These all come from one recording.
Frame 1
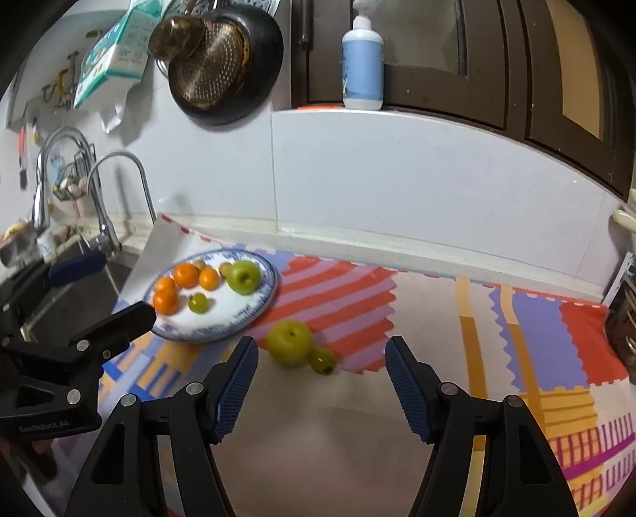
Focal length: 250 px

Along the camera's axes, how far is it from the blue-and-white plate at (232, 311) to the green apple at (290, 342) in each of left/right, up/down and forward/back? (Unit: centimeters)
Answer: 8.9 cm to the right; 1.5 cm down; 8.3 cm back
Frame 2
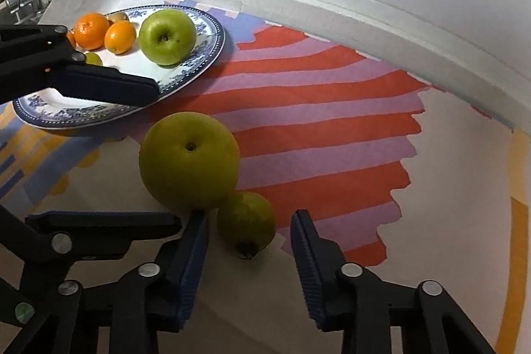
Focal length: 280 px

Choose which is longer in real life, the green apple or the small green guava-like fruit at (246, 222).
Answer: the green apple
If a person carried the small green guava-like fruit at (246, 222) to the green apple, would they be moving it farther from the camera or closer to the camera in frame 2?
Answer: farther
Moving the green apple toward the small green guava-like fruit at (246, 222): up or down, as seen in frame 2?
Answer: down
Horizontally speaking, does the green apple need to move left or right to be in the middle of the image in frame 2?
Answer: right
